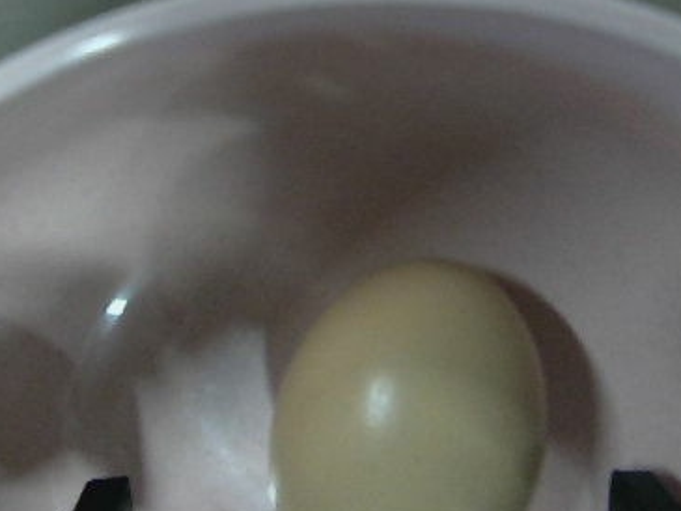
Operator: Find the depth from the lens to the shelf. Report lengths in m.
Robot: No shelf in this image
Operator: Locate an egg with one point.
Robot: [407, 437]
